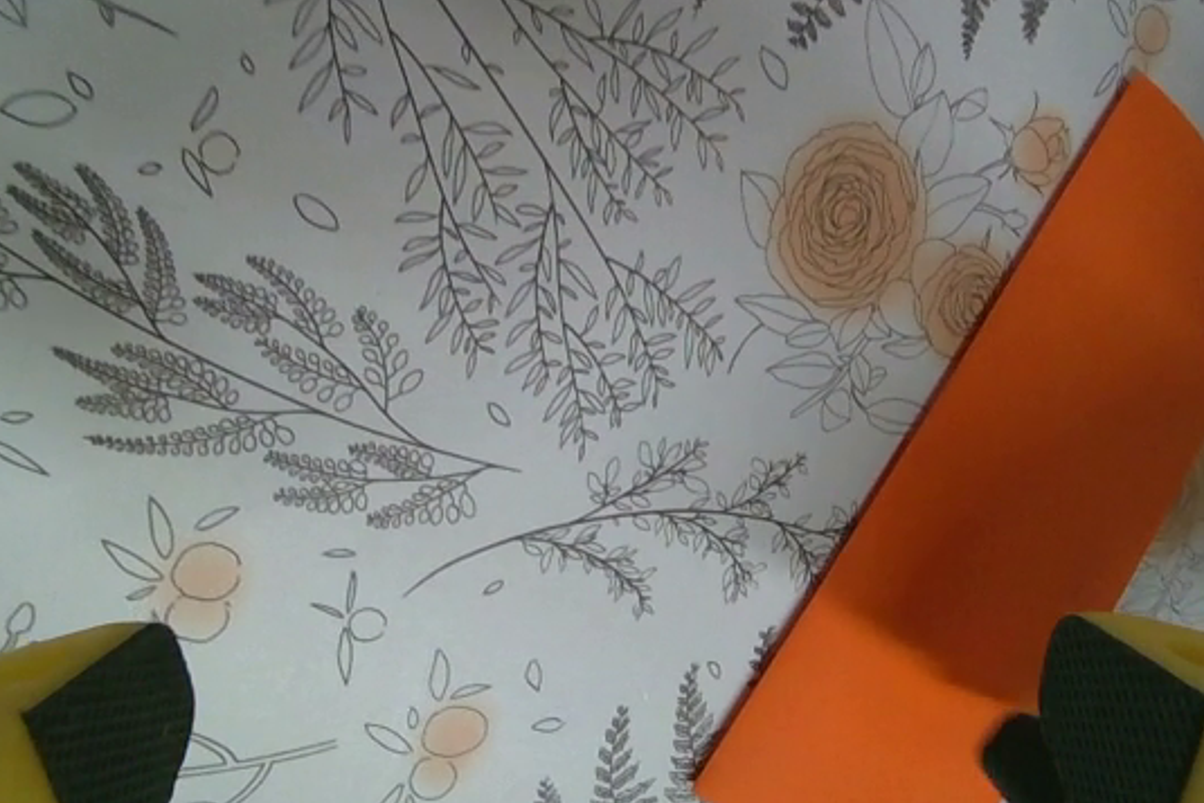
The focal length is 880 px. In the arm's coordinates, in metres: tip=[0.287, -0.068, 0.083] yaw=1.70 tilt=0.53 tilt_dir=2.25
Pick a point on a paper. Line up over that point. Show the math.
Paper: at (244, 403)
Spot straight below the gripper: (434, 470)
Gap right in the picture ≈ -0.030 m
Gap up in the picture ≈ 0.016 m
Picture right, in the arm's axes = (cos(yaw), sin(yaw)) = (cos(1.70), sin(1.70)) = (-0.129, 0.992)
Picture up, in the arm's axes = (-sin(yaw), cos(yaw)) = (-0.992, -0.129)
Move = gap right · picture right + gap up · picture up = -0.030 · (-0.129, 0.992) + 0.016 · (-0.992, -0.129) = (-0.012, -0.032) m
Target = tip + move = (0.287, -0.068) + (-0.012, -0.032) = (0.275, -0.100) m
Length of the move = √((-0.012)² + (-0.032)²) = 0.034 m
Lined up to begin with (within 0.02 m)? 0.034 ≥ 0.02, so no
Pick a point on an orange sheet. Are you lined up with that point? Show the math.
Orange sheet: at (1009, 518)
Spot straight below the gripper: (434, 470)
Gap right in the picture ≈ 0.145 m
Gap up in the picture ≈ -0.037 m
Picture right, in the arm's axes = (cos(yaw), sin(yaw)) = (cos(1.70), sin(1.70)) = (-0.129, 0.992)
Picture up, in the arm's axes = (-sin(yaw), cos(yaw)) = (-0.992, -0.129)
Move = gap right · picture right + gap up · picture up = 0.145 · (-0.129, 0.992) + (-0.037) · (-0.992, -0.129) = (0.018, 0.149) m
Target = tip + move = (0.287, -0.068) + (0.018, 0.149) = (0.305, 0.081) m
Length of the move = √(0.018² + 0.149²) = 0.150 m
Lined up (within 0.02 m)? 0.150 ≥ 0.02, so no
